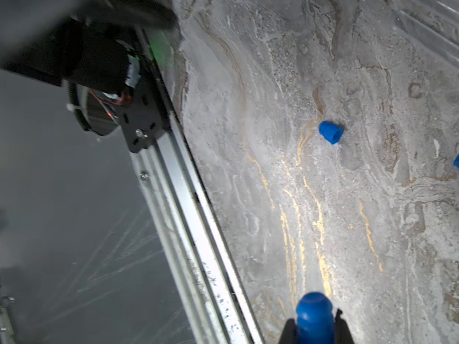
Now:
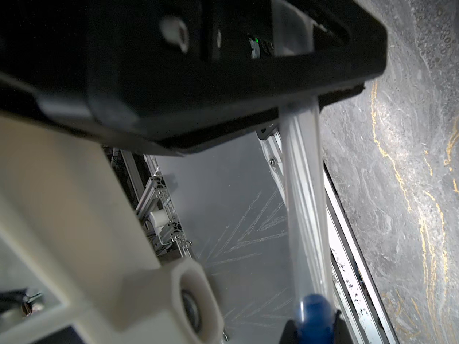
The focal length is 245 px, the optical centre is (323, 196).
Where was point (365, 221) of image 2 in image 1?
[236, 225]
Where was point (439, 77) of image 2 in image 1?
[289, 97]
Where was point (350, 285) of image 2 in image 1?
[221, 300]
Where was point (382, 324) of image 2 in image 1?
[253, 337]
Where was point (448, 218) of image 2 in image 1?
[302, 211]
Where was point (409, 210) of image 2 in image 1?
[273, 208]
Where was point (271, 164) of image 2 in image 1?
[142, 178]
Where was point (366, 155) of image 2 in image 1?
[237, 162]
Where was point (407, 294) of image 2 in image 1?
[274, 293]
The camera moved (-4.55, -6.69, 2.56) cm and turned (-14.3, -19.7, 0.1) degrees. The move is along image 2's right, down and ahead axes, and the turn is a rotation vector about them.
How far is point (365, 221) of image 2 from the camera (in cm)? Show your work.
In image 1: (236, 225)
Lens distortion: small
With the camera's turn undone = (236, 225) rotated by (14.3, 19.7, -0.1) degrees = (324, 163)
Shift in y = 163 - 221 = -58 px
Pixels from centre = 163 - 196 = -33 px
Depth = (focal length × move down - pixels from centre × move ahead) / shift = (245 × (-6.69) - (-33) × 2.56) / (-58) = (-1639.05 - (-84.48)) / (-58) = -1554.57 / (-58) = 26.8 cm
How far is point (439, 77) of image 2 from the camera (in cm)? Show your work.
In image 1: (289, 97)
Lens distortion: small, but non-square pixels can throw off triangulation
Depth ≈ 19.6 cm
